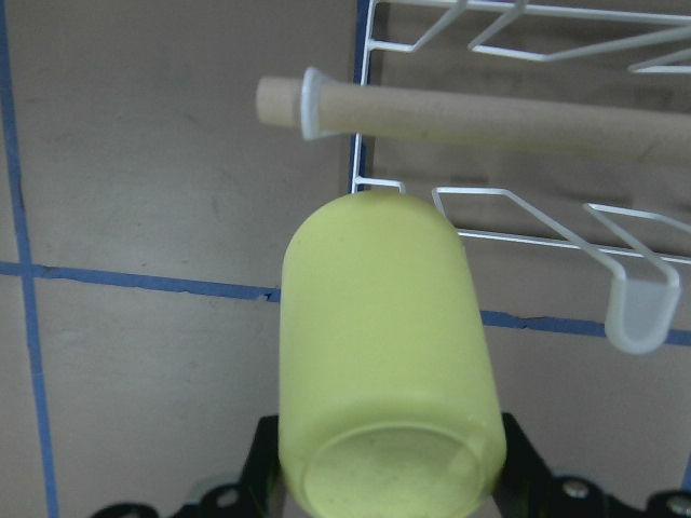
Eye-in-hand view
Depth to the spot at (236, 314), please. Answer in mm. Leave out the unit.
356
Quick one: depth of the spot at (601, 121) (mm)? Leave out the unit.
132
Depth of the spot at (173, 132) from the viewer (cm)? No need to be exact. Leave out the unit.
33
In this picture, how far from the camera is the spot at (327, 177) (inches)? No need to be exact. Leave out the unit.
13
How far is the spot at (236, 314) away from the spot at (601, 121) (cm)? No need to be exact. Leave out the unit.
28
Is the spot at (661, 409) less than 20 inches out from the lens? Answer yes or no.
Yes.
